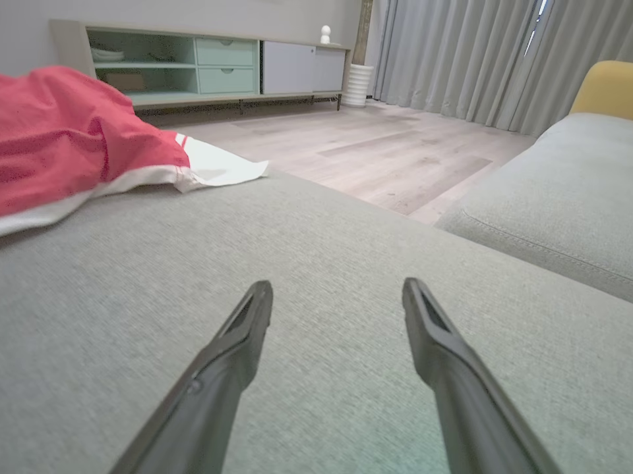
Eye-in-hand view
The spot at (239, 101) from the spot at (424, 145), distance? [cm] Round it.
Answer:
143 cm
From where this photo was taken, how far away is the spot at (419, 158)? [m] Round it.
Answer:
1.91 m
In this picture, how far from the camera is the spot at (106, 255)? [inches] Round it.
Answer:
9 in
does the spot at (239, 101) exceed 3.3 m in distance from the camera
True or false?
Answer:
false
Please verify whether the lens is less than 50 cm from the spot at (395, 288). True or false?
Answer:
true
